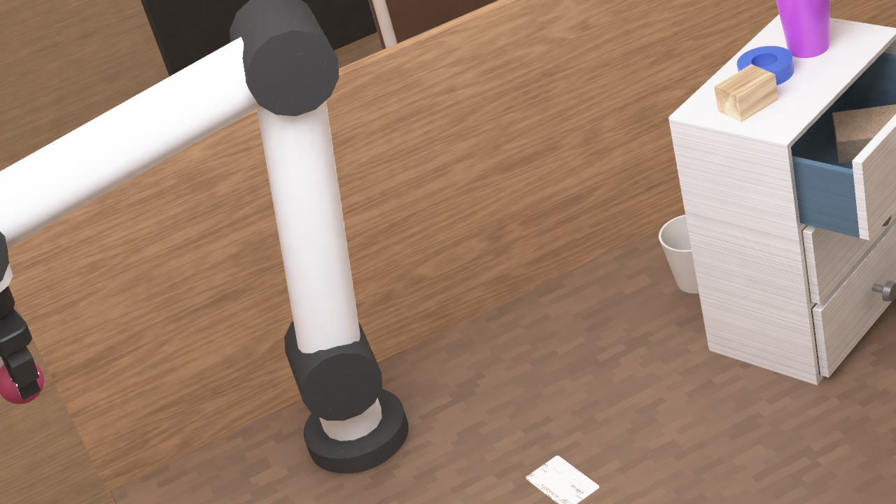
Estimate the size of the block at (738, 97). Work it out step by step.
True size ≈ 7.8 cm
Edges: (717, 110), (775, 75)
Size in pixels = sqrt((775 - 717)^2 + (110 - 75)^2) = 68 px
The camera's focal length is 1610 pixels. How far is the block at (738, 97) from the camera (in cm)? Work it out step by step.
Depth = focal length * true size / size in pixels = 1610 * 7.8 / 68 = 184.7 cm
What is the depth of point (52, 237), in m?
2.293
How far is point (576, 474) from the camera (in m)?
2.021
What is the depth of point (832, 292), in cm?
200.9
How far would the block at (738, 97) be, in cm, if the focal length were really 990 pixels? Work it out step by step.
Depth = focal length * true size / size in pixels = 990 * 7.8 / 68 = 113.6 cm
